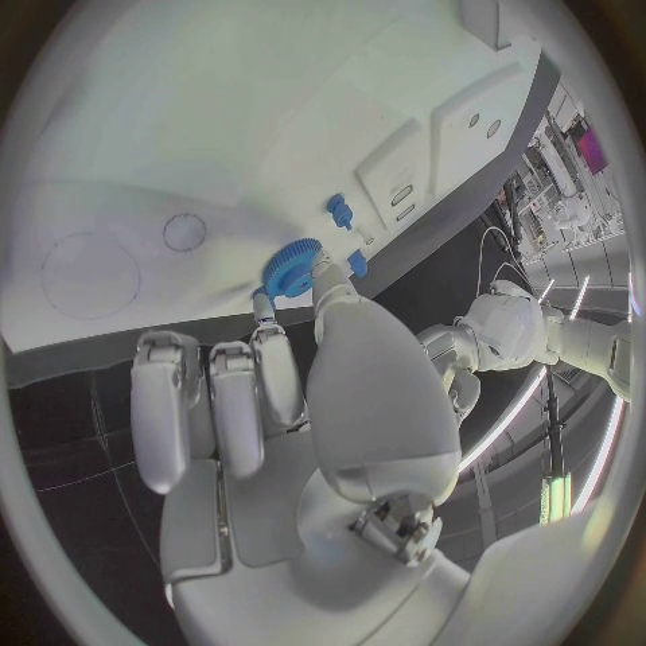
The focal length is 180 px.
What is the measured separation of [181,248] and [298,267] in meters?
0.09

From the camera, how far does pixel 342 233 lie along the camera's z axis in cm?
16.9

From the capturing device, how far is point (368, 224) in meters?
0.18

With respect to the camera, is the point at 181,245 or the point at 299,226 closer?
the point at 181,245

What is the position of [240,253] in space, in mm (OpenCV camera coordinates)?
(-54, -39, 118)

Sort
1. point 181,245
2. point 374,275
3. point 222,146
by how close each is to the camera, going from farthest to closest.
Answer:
point 374,275, point 181,245, point 222,146

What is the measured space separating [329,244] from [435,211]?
20.6 centimetres

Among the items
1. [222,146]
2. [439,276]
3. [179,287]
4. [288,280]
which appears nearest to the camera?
[222,146]

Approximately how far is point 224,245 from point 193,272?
27 millimetres

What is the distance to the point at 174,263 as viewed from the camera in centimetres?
8.7

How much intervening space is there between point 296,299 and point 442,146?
226 mm

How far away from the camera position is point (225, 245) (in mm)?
104

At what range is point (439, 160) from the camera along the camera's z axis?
0.375 feet

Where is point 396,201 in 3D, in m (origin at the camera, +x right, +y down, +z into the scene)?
(0.073, -0.091, 0.146)

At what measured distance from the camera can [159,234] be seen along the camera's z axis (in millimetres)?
67

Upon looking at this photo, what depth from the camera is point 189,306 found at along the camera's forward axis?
0.427 feet

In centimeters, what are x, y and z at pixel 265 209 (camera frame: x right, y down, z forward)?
(-3.1, -5.4, 9.8)

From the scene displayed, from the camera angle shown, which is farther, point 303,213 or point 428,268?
point 428,268

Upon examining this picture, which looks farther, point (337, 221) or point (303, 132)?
point (337, 221)

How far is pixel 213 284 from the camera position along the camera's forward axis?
128mm

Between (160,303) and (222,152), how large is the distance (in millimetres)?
106

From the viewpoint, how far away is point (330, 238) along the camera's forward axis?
0.549 feet

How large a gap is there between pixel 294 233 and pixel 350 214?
0.144 feet
